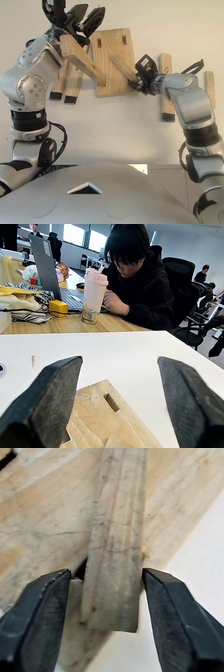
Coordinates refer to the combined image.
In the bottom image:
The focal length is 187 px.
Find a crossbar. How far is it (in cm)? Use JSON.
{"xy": [115, 537], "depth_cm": 10.4}
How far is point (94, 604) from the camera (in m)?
0.093
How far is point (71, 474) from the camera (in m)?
0.125
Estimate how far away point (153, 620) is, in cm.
8.0
